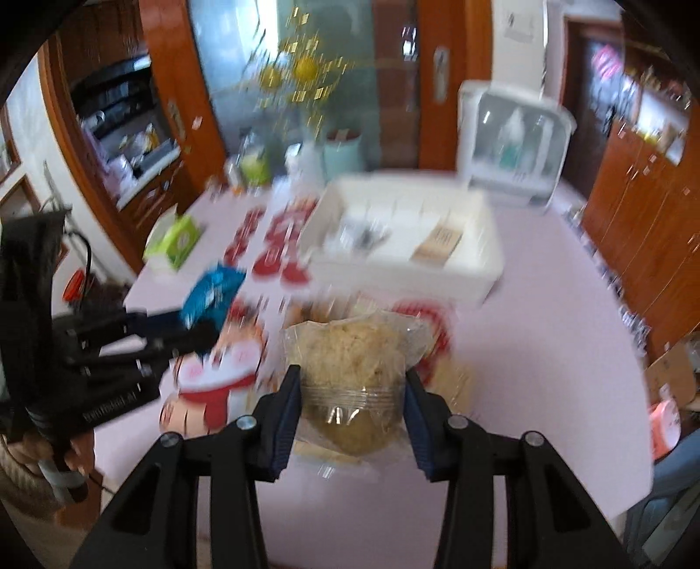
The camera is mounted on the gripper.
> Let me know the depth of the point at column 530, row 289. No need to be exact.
In this image, the depth of the point at column 530, row 289 is roughly 16 inches.
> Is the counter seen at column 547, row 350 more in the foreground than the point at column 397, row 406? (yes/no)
No.
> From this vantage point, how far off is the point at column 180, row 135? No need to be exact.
From the lens, the point at column 180, row 135 is about 24 inches away.
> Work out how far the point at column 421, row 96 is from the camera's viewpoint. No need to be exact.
Along the camera's viewing axis, the point at column 421, row 96 is 21 inches out.
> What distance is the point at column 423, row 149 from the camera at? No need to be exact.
The z-distance from the camera to the point at column 423, row 149 is 26 inches.
